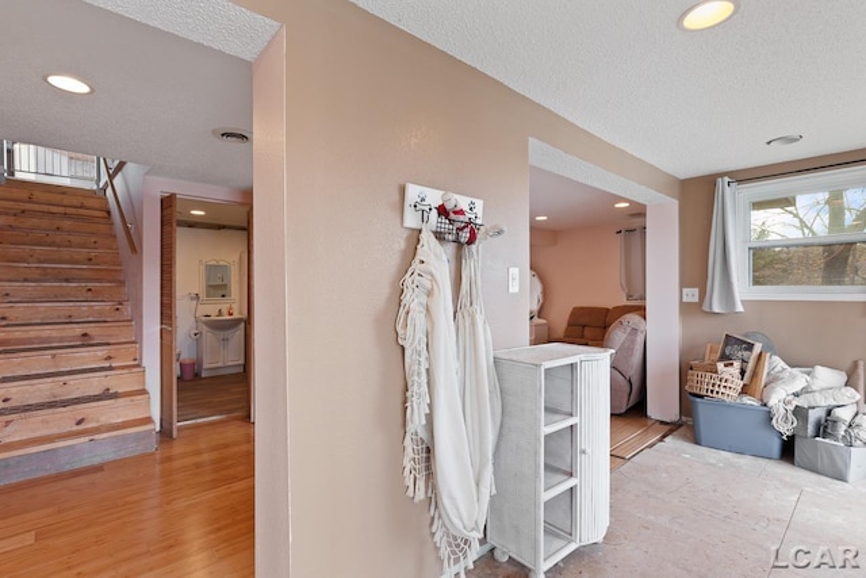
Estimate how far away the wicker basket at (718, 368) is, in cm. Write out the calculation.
Edges: (690, 362), (741, 371)
Actual size ≈ 37.8 cm
Apparent size = √((741 − 690)² + (371 − 362)²) = 52 px
Focal length ≈ 400 px
Depth = focal length × actual size ÷ apparent size = 400 × 37.8 ÷ 52 = 290.8 cm
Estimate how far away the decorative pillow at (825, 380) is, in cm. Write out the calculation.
Edges: (809, 378), (847, 378)
Actual size ≈ 25.8 cm
Apparent size = 847 − 809 = 38 px
Depth = focal length × actual size ÷ apparent size = 400 × 25.8 ÷ 38 = 271.6 cm
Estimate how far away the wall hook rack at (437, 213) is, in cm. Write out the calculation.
Edges: (403, 206), (483, 225)
Actual size ≈ 31.5 cm
Apparent size = √((483 − 403)² + (225 − 206)²) = 82 px
Depth = focal length × actual size ÷ apparent size = 400 × 31.5 ÷ 82 = 153.7 cm
